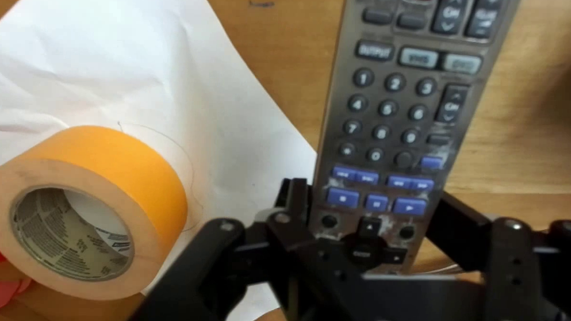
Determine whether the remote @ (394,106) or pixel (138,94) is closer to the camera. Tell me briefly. Depth-wise, of the remote @ (394,106) and pixel (138,94), the nearer is the remote @ (394,106).
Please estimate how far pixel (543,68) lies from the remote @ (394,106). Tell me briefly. Taking depth into account, pixel (543,68) and the remote @ (394,106) are 14.3 centimetres apart.
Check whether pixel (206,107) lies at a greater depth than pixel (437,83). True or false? True.
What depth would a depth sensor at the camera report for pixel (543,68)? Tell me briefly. From where the picture was taken, pixel (543,68) is about 20.0 centimetres away.
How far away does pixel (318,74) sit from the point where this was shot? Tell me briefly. The camera is separated from pixel (318,74) by 21.5 centimetres.
